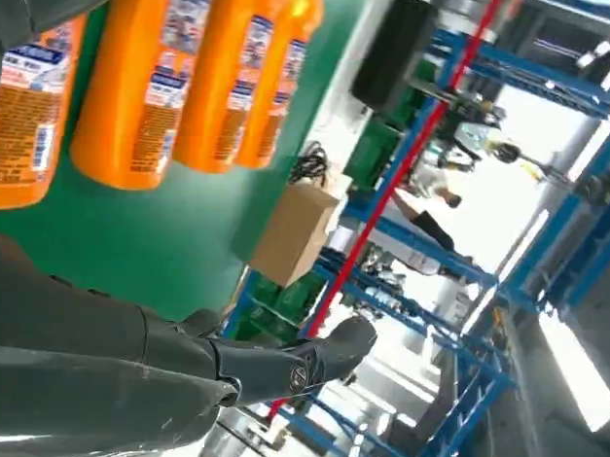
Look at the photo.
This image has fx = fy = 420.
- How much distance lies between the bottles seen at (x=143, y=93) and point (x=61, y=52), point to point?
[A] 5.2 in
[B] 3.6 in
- B
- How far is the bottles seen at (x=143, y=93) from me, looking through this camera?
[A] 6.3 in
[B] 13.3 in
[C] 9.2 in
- B
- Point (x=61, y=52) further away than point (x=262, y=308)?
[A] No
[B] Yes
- A
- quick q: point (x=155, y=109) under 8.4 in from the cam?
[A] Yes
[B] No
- B
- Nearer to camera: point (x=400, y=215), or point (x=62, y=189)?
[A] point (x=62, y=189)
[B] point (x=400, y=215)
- A
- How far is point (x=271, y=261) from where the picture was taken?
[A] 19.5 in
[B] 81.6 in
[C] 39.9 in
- C
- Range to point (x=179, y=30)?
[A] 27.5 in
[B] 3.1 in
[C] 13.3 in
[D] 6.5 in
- C
